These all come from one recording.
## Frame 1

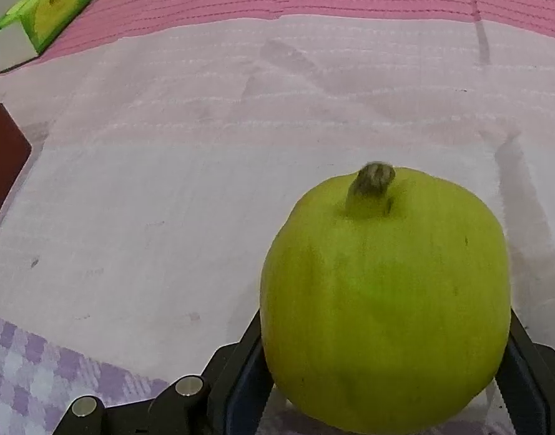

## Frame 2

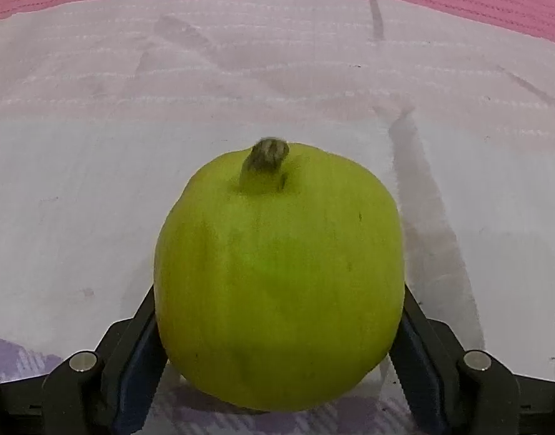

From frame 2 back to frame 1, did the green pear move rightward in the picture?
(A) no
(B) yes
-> B
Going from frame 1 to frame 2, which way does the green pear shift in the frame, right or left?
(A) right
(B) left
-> B
